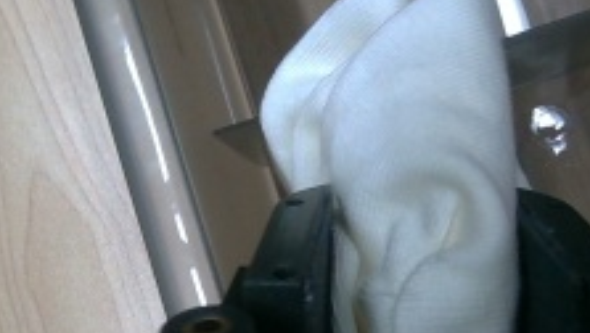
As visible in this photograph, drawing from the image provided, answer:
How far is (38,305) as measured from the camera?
6.73 inches

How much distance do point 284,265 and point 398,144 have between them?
3.0cm

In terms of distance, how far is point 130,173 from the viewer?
0.092 m

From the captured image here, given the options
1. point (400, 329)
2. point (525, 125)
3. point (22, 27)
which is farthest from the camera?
point (22, 27)

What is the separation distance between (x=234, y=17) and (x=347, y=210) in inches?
3.91

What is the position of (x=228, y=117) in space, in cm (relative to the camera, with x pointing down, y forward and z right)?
(-1.4, 17.2, -1.9)

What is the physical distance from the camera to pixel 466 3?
95mm

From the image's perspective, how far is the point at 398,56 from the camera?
97mm

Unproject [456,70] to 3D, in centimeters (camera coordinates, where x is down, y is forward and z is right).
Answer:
(-1.6, 9.3, 2.7)

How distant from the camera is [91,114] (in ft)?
0.584

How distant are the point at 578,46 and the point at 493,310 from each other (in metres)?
0.089

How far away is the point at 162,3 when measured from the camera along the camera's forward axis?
0.384 feet

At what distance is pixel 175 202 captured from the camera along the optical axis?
91 millimetres

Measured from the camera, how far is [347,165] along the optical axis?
0.098 meters

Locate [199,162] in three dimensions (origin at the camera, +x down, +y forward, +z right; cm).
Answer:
(0.0, 10.2, -1.6)

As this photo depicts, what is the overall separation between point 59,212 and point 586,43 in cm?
15.2

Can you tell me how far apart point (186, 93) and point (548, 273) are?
0.071 m

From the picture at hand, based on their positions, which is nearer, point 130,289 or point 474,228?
point 474,228

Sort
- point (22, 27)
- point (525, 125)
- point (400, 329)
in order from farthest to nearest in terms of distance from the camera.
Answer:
point (22, 27) → point (525, 125) → point (400, 329)

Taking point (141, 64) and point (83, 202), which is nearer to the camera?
point (141, 64)

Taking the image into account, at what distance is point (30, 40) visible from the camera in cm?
18.3

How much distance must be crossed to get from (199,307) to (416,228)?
0.117 feet

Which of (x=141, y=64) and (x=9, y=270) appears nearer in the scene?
(x=141, y=64)
